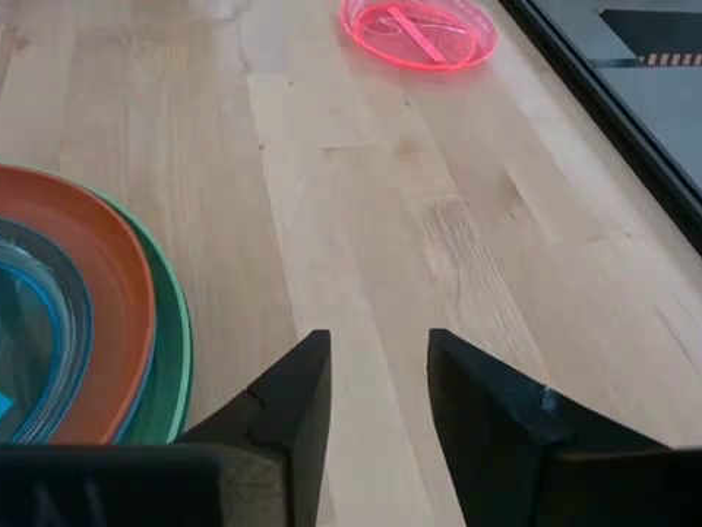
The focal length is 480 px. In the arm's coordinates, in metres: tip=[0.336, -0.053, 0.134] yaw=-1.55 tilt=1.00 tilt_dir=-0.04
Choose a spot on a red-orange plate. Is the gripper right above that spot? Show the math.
Red-orange plate: at (12, 192)
Going straight down, the gripper lands at: (326, 485)
Error right in the image ≈ -0.166 m
Error up in the image ≈ 0.122 m
Image right, in the arm's axes = (cos(yaw), sin(yaw)) = (cos(-1.55), sin(-1.55)) = (0.021, -1.000)
Image up, in the arm's axes = (-sin(yaw), cos(yaw)) = (1.000, 0.021)
Move = error right * image right + error up * image up = -0.166 * (0.021, -1.000) + 0.122 * (1.000, 0.021) = (0.119, 0.169) m
Goal = tip + move = (0.336, -0.053) + (0.119, 0.169) = (0.455, 0.116) m
Distance to move = sqrt(0.119^2 + 0.169^2) = 0.207 m
Lined up (within 0.02 m)? 0.207 >= 0.02, so no
